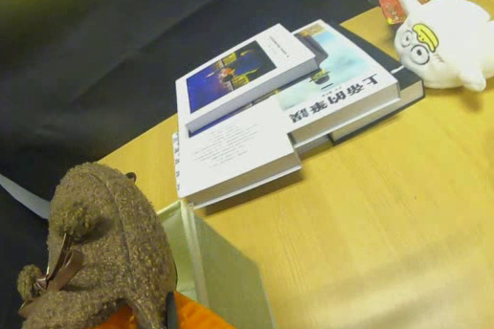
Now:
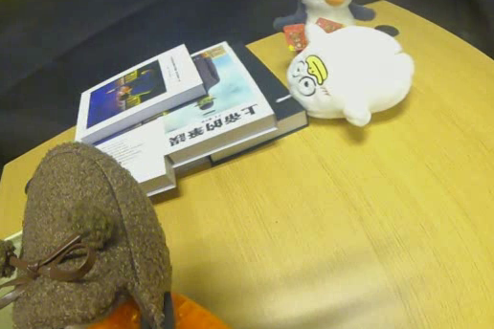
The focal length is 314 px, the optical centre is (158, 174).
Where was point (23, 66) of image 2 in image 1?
[107, 59]
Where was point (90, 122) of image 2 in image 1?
[193, 107]
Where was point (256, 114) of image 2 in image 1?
[378, 83]
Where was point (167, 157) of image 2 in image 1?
[289, 135]
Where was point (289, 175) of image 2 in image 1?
[418, 149]
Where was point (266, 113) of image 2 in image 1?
[389, 82]
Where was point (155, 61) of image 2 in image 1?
[253, 42]
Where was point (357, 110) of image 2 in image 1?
[474, 76]
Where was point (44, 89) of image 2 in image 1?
[131, 81]
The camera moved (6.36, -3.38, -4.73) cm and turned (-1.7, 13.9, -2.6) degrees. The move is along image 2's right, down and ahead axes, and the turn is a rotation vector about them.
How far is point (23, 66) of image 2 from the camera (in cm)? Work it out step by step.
Match in image 1: (107, 59)
Lens distortion: too large to triangulate
Depth ≈ 65.9 cm
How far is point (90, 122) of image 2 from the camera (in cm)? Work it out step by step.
Match in image 1: (193, 107)
Lens distortion: too large to triangulate
Depth ≈ 51.5 cm
